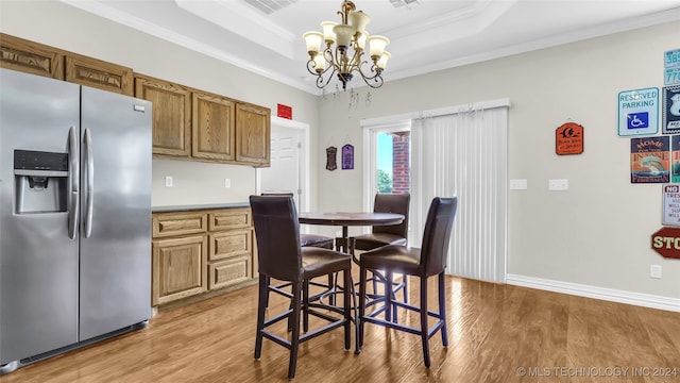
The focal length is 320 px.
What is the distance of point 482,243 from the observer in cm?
387

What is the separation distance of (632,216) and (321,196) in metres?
3.86

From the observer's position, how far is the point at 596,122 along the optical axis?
3.25 meters

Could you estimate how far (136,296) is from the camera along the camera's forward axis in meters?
2.49

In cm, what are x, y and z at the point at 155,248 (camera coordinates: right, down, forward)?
(-156, 48, 273)

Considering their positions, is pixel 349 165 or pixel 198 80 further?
pixel 349 165

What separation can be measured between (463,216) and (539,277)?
40.1 inches

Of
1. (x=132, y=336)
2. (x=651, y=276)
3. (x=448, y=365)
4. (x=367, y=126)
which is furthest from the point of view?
(x=367, y=126)

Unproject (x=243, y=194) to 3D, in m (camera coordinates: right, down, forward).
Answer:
(-1.25, 0.03, 4.19)

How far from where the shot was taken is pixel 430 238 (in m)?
2.01

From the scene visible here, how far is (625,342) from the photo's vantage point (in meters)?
2.31

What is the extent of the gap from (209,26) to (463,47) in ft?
9.02

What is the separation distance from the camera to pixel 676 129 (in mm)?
2910

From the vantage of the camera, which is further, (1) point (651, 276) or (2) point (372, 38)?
(1) point (651, 276)

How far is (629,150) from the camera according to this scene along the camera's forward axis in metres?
3.10

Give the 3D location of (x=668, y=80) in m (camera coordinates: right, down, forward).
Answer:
(2.99, -1.01, 2.94)

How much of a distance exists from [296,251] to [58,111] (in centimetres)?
179

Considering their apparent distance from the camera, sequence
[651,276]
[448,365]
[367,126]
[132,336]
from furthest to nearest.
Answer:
[367,126], [651,276], [132,336], [448,365]

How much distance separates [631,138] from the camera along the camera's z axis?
3088mm

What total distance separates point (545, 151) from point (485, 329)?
213cm

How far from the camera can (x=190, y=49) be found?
11.8ft

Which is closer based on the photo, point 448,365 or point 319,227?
point 448,365

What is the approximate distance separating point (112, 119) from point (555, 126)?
13.5 feet
